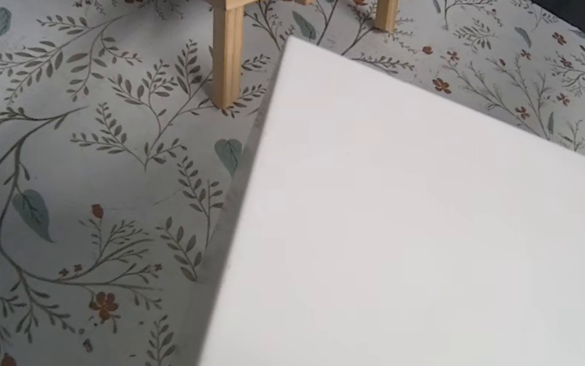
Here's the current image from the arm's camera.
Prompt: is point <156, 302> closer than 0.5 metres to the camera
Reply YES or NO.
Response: YES.

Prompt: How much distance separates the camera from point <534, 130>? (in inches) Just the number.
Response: 17.0

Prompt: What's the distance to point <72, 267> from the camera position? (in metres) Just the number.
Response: 0.238

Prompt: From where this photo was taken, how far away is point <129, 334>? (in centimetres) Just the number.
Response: 23.0

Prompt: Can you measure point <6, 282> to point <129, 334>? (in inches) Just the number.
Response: 2.4

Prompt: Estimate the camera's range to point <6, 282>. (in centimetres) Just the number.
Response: 22.3

